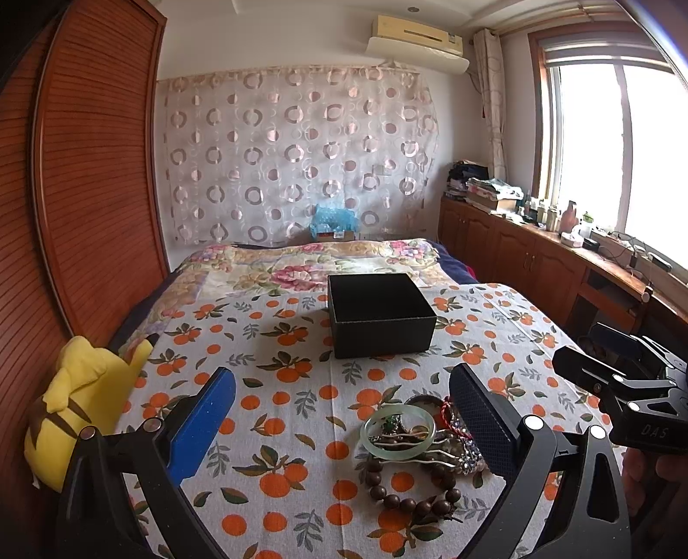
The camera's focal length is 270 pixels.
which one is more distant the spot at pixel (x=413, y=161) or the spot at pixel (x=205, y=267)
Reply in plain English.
The more distant is the spot at pixel (x=413, y=161).
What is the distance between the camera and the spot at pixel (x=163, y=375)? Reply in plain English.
It's 0.9 ft away.
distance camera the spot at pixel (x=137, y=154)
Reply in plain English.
Maybe 2.6 ft.
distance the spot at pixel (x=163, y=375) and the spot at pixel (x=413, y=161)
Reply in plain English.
That's roughly 7.3 ft.
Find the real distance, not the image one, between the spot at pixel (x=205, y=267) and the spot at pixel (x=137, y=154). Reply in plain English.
Straight line: 2.2 ft.
